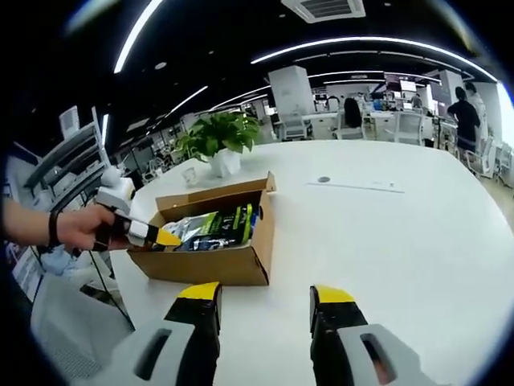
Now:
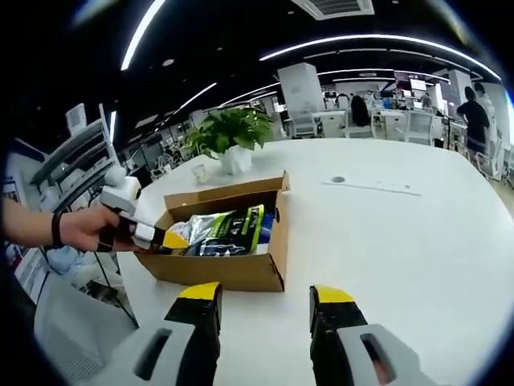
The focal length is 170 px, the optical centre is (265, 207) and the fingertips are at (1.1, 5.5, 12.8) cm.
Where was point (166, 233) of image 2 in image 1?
[159, 231]
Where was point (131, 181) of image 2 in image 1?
[126, 182]
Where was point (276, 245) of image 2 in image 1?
[259, 240]
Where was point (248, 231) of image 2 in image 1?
[239, 226]
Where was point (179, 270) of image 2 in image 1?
[172, 267]
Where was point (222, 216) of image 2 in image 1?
[212, 216]
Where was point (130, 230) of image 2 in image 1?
[125, 227]
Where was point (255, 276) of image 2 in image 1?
[242, 270]
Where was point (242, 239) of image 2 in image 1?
[234, 233]
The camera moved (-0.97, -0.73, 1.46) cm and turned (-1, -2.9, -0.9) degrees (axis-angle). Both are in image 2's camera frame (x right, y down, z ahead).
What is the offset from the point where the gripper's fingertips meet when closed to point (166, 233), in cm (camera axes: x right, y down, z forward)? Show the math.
In image 1: (159, 231)
Lens distortion: too large to triangulate
Depth ≈ 23.5 cm
Right of the camera ≈ -15.7 cm
Down from the camera ≈ 4.2 cm
From the fingertips = (right, down, depth) - fingertips = (-15.7, 4.2, 23.5) - (1.1, 5.5, 12.8) = (-16.8, -1.3, 10.7) cm
Between the fingers? no
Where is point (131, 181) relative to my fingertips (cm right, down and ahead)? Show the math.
In image 1: (126, 182)
Lens distortion: too large to triangulate
Depth ≈ 21.5 cm
Right of the camera ≈ -22.3 cm
Down from the camera ≈ -4.3 cm
From the fingertips = (right, down, depth) - fingertips = (-22.3, -4.3, 21.5) - (1.1, 5.5, 12.8) = (-23.4, -9.8, 8.7) cm
Between the fingers? no
